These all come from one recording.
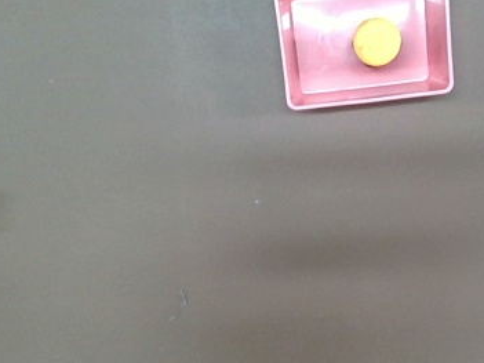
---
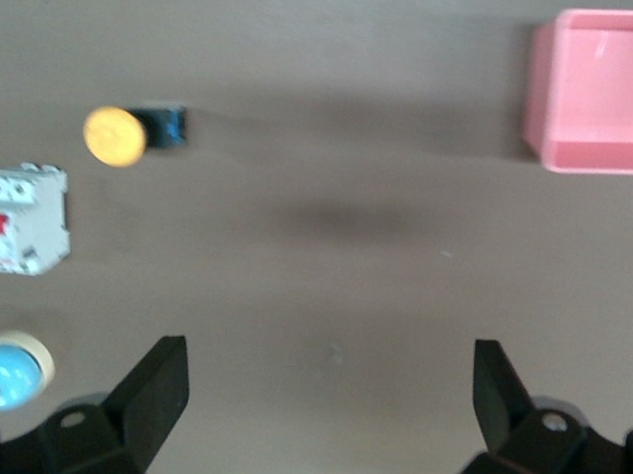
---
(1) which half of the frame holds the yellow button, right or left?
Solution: left
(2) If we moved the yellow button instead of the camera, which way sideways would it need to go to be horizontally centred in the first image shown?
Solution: left
